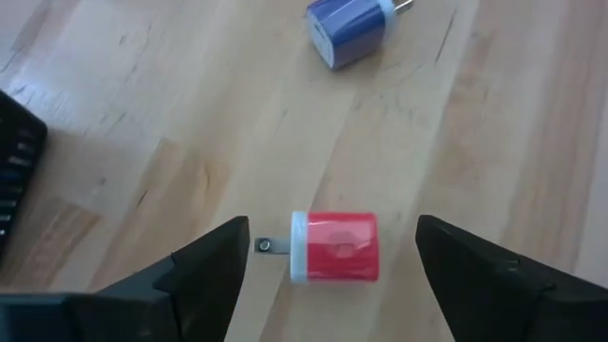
> How far is it, along the gripper's heading, from the fingertips to the black basket at (22, 126)? Round it.
5 centimeters.
> Lateral offset direction of the black basket at (22, 126) relative to the TCP: left or right?
Left.
> In the gripper's frame, what's the up/down move from the current aim to the black basket at (22, 126)? Round it.
Up by 3 centimeters.
